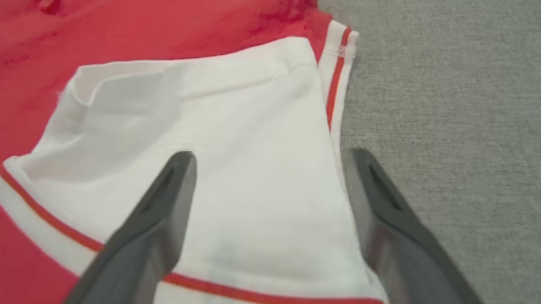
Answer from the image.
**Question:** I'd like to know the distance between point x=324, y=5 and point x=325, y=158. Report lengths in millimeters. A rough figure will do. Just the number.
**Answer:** 117

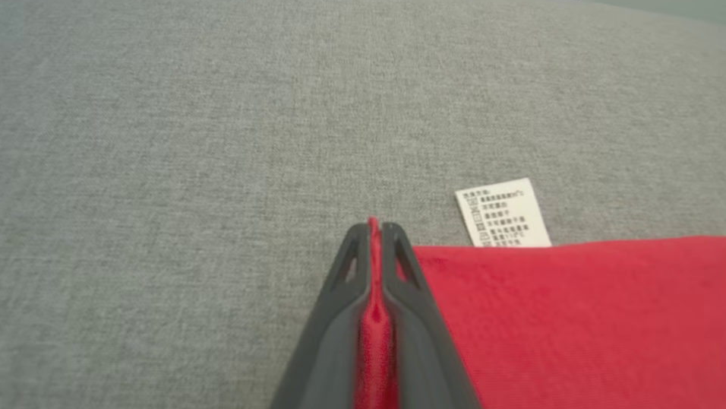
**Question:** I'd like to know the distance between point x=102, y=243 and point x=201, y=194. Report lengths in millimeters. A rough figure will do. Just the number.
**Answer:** 32

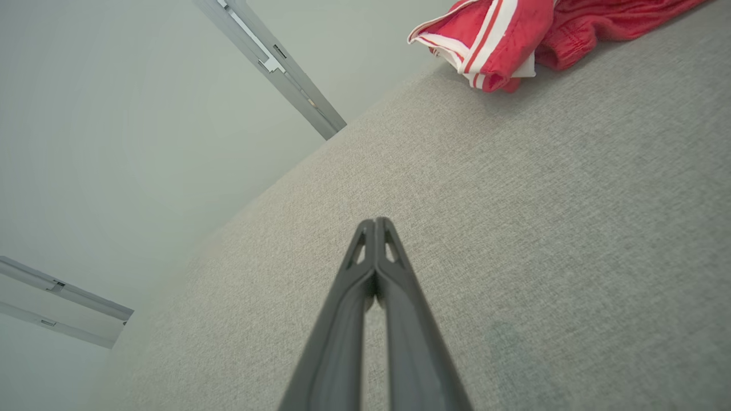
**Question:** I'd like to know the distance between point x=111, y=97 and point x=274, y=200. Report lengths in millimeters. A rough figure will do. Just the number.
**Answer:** 554

